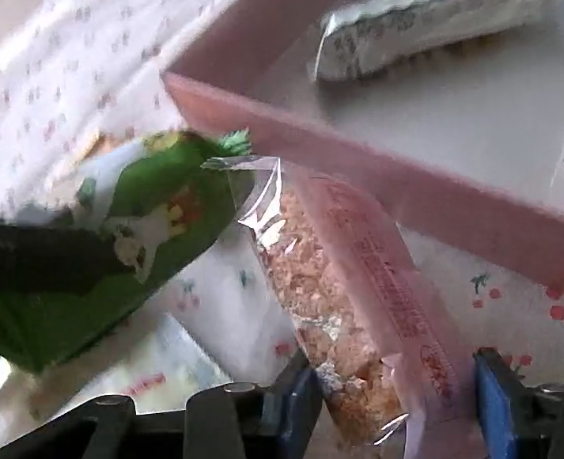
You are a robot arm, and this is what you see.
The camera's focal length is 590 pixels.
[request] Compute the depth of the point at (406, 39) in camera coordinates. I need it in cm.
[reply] about 26.0cm
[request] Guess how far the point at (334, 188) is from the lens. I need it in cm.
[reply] about 14.6cm
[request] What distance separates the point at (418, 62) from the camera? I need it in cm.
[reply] about 28.2cm
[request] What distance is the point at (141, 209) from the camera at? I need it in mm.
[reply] about 173mm
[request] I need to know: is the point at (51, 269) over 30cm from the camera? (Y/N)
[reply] N
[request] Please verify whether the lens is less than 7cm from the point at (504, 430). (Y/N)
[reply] N
